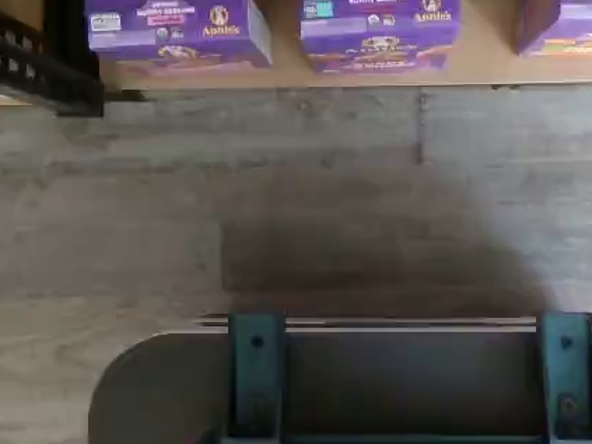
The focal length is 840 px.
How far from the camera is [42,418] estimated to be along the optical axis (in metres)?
1.036

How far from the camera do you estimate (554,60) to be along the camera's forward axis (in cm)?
89.1

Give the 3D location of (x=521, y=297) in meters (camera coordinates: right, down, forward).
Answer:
(0.263, 0.088, 0.972)

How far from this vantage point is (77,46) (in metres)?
0.901

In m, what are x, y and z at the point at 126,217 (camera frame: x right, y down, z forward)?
(-0.200, -0.005, 1.017)

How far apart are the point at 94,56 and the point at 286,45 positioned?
0.208 meters

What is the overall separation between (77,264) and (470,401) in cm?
54.4

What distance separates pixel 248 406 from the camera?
0.645 meters

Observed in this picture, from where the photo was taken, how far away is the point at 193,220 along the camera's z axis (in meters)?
1.008

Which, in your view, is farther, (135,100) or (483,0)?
(135,100)

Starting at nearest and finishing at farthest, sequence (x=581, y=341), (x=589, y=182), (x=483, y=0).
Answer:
(x=581, y=341), (x=483, y=0), (x=589, y=182)

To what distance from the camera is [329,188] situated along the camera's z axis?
0.992 metres

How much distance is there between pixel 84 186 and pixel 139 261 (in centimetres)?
10.9

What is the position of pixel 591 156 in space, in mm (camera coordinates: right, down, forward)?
(343, -76, 960)

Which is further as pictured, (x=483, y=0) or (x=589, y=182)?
(x=589, y=182)

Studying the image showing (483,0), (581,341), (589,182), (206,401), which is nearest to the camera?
(581,341)

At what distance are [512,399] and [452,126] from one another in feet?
1.326

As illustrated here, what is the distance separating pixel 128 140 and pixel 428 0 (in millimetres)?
449

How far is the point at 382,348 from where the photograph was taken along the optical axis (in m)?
0.669

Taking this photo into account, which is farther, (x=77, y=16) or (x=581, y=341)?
(x=77, y=16)

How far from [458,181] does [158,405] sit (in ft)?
1.513

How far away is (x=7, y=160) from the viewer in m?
1.029

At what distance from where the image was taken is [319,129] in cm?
99.2
